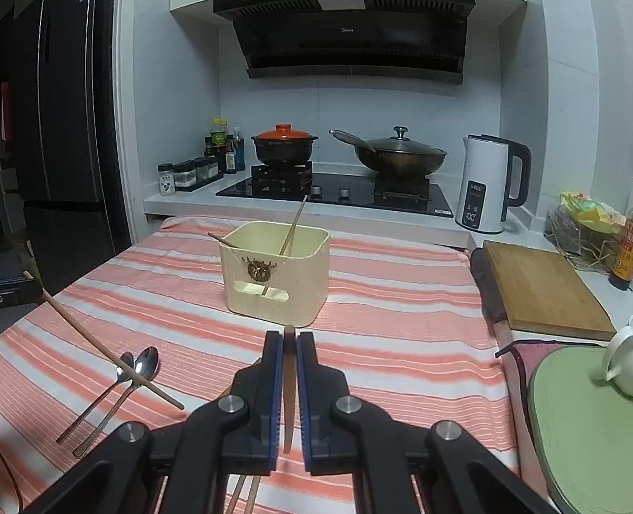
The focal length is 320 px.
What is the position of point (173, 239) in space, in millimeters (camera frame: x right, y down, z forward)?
(-384, -46, 811)

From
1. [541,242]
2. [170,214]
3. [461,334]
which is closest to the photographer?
[461,334]

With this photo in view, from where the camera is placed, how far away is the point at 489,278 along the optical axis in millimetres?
539

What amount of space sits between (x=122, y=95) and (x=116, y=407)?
0.918 meters

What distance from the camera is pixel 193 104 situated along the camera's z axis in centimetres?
116.2

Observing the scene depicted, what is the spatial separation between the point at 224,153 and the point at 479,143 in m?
1.044

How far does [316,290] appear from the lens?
20.35 inches

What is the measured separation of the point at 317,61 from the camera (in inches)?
43.48

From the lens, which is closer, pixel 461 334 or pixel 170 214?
pixel 461 334

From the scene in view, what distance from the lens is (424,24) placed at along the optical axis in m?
0.874

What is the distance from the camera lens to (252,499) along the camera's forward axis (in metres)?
0.244

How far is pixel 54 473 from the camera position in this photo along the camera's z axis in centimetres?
20.7

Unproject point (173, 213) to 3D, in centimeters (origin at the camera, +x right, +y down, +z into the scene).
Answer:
(-46.4, -14.3, 97.1)

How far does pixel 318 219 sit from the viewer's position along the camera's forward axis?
0.855m

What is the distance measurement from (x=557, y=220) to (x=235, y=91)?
1.377 meters

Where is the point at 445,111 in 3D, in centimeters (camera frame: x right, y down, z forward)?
(53.8, -58.8, 115.6)

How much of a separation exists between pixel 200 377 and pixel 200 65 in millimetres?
1289

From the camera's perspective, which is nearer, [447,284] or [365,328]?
[365,328]

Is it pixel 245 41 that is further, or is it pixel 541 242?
pixel 245 41

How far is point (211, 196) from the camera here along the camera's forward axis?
3.360ft

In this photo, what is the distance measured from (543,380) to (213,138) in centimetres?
138.7

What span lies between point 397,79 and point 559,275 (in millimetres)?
1006

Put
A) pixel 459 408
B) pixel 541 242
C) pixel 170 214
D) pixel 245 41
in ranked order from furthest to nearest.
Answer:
1. pixel 245 41
2. pixel 170 214
3. pixel 541 242
4. pixel 459 408
